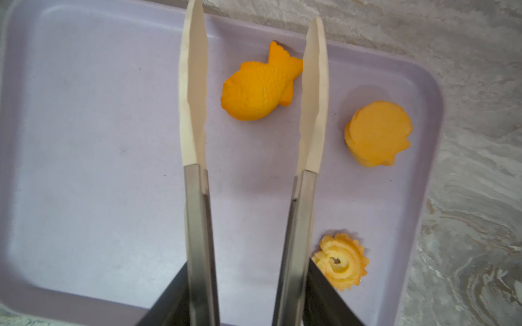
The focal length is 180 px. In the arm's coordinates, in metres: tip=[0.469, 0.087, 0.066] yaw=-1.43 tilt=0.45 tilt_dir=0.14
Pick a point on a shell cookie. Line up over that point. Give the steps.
Shell cookie: at (378, 132)
Spot straight below the gripper: (257, 230)
Error right in the image: about 0.081 m
Error up in the image: about 0.068 m
Image right, in the arm's axes = (cos(yaw), sin(yaw)) = (cos(-1.43), sin(-1.43)) = (0.140, -0.990)
Image up, in the arm's axes = (-sin(yaw), cos(yaw)) = (0.990, 0.140)
Move = error right * image right + error up * image up = 0.081 * (0.140, -0.990) + 0.068 * (0.990, 0.140) = (0.079, -0.071) m
Goal = tip + move = (0.469, 0.087) + (0.079, -0.071) = (0.548, 0.016) m
Length of the move = sqrt(0.079^2 + (-0.071)^2) = 0.106 m
Lined up to begin with (within 0.02 m)? 0.106 >= 0.02, so no
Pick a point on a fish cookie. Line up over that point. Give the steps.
Fish cookie: at (258, 90)
Spot straight below the gripper: (257, 230)
Error right in the image: about -0.001 m
Error up in the image: about 0.093 m
Image right, in the arm's axes = (cos(yaw), sin(yaw)) = (cos(-1.43), sin(-1.43)) = (0.140, -0.990)
Image up, in the arm's axes = (-sin(yaw), cos(yaw)) = (0.990, 0.140)
Move = error right * image right + error up * image up = -0.001 * (0.140, -0.990) + 0.093 * (0.990, 0.140) = (0.092, 0.014) m
Goal = tip + move = (0.469, 0.087) + (0.092, 0.014) = (0.561, 0.101) m
Length of the move = sqrt(0.092^2 + 0.014^2) = 0.093 m
Lined up to begin with (within 0.02 m)? 0.093 >= 0.02, so no
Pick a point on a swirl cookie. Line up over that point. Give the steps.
Swirl cookie: at (342, 263)
Spot straight below the gripper: (257, 230)
Error right in the image: about 0.065 m
Error up in the image: about -0.023 m
Image right, in the arm's axes = (cos(yaw), sin(yaw)) = (cos(-1.43), sin(-1.43)) = (0.140, -0.990)
Image up, in the arm's axes = (-sin(yaw), cos(yaw)) = (0.990, 0.140)
Move = error right * image right + error up * image up = 0.065 * (0.140, -0.990) + (-0.023) * (0.990, 0.140) = (-0.014, -0.068) m
Goal = tip + move = (0.469, 0.087) + (-0.014, -0.068) = (0.455, 0.019) m
Length of the move = sqrt((-0.014)^2 + (-0.068)^2) = 0.069 m
Lined up to begin with (within 0.02 m)? 0.069 >= 0.02, so no
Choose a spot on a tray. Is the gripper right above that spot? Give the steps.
Tray: at (84, 141)
Spot straight below the gripper: (257, 230)
Error right in the image: about -0.131 m
Error up in the image: about 0.062 m
Image right, in the arm's axes = (cos(yaw), sin(yaw)) = (cos(-1.43), sin(-1.43)) = (0.140, -0.990)
Image up, in the arm's axes = (-sin(yaw), cos(yaw)) = (0.990, 0.140)
Move = error right * image right + error up * image up = -0.131 * (0.140, -0.990) + 0.062 * (0.990, 0.140) = (0.043, 0.138) m
Goal = tip + move = (0.469, 0.087) + (0.043, 0.138) = (0.512, 0.225) m
Length of the move = sqrt(0.043^2 + 0.138^2) = 0.145 m
Lined up (within 0.02 m)? 0.145 >= 0.02, so no
